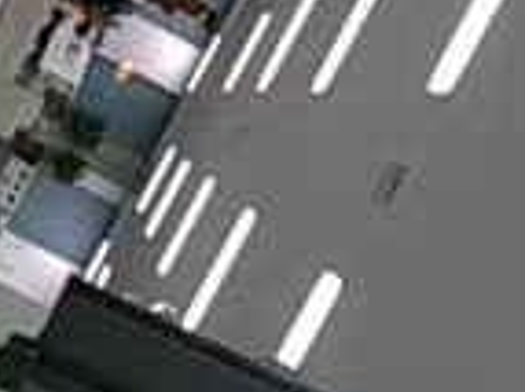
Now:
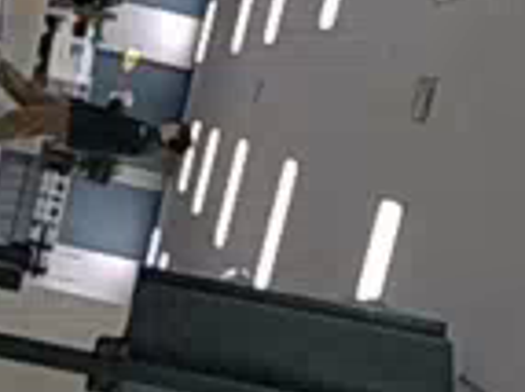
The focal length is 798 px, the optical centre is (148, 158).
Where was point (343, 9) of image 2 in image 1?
[337, 77]
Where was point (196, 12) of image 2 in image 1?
[199, 42]
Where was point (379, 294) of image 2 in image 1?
[299, 362]
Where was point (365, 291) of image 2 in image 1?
[285, 355]
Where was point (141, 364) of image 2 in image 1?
[46, 370]
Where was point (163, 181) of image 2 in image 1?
[125, 197]
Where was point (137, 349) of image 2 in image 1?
[47, 355]
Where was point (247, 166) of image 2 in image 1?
[208, 204]
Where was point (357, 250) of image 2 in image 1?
[288, 314]
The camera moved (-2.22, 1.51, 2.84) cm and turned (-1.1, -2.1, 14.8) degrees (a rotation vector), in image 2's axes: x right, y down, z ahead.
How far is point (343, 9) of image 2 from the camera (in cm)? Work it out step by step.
In image 1: (337, 77)
Lens distortion: small
Corrected for the turn = (337, 77) rotated by (1.1, 2.1, -14.8) degrees = (339, 11)
Parallax in x = 339 - 343 = -4 px, too small to triangulate
Depth by eye ≈ 636.4 cm
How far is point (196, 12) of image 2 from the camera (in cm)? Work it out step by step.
In image 1: (199, 42)
Lens distortion: small
Corrected for the turn = (199, 42) rotated by (1.1, 2.1, -14.8) degrees = (195, 13)
Parallax in x = 195 - 196 = -1 px, too small to triangulate
Depth by eye ≈ 1301.6 cm
